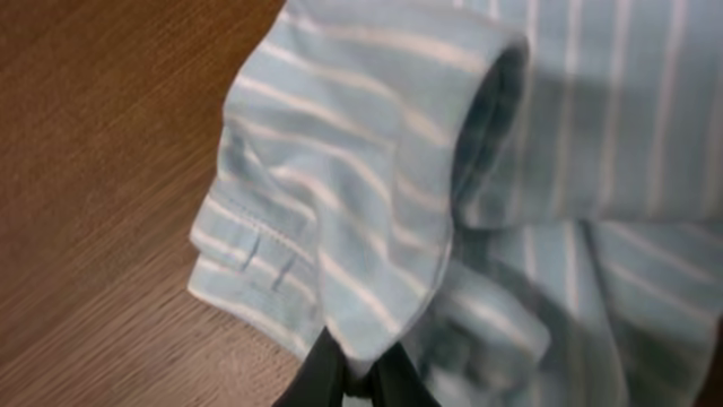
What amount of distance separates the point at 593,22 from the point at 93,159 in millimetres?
213

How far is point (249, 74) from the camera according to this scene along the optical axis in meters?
0.150

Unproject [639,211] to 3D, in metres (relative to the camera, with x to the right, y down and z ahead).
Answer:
(0.091, 0.002, 0.120)

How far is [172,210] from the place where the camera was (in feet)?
0.487

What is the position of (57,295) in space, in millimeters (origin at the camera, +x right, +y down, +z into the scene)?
(-130, 39, 154)

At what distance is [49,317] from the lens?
153 mm

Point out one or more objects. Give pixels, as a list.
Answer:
- striped cloth (373,215)

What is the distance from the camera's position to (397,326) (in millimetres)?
88

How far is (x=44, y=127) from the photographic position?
0.176 meters

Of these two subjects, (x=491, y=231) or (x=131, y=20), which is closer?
(x=491, y=231)

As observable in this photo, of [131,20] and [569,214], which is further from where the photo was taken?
[131,20]

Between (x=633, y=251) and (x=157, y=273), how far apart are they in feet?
0.565

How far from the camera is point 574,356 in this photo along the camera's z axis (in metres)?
0.112

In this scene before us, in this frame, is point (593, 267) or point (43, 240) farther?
point (43, 240)

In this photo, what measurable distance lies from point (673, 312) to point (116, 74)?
0.241 meters

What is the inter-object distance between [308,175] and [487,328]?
0.260 feet

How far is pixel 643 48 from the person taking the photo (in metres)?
0.126

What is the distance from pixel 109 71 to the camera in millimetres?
173
